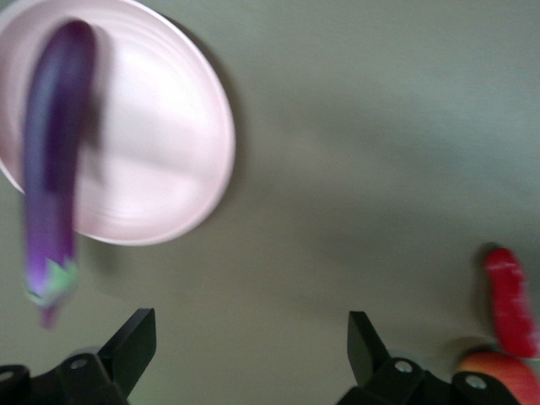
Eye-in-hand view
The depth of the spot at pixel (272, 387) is 16.2 inches.
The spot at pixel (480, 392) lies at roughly 3.6 inches from the camera.
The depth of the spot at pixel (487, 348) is 15.0 inches.
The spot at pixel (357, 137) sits 11.1 inches from the camera.
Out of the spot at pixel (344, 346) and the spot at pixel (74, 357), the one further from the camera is the spot at pixel (344, 346).
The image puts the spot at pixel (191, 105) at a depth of 10.3 inches.
